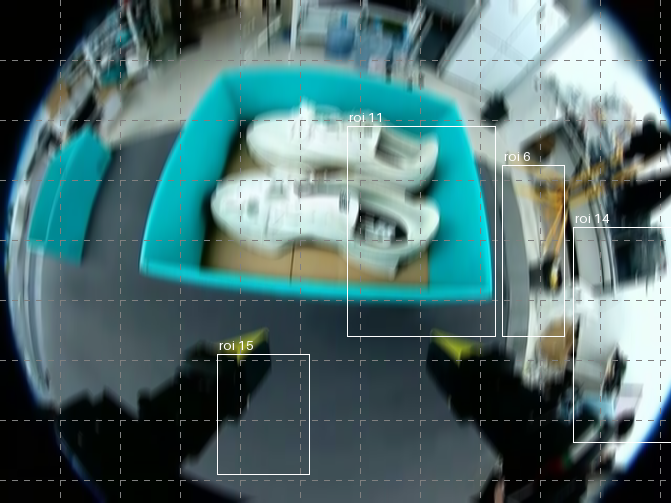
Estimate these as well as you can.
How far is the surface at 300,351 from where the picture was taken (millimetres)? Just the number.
287
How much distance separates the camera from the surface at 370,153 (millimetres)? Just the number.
250
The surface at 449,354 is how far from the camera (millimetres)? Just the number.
87
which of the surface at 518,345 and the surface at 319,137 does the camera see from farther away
surface at 518,345
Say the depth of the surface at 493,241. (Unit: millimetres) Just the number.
389
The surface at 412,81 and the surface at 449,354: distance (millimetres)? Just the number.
2369
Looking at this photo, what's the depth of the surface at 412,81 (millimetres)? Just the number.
1565
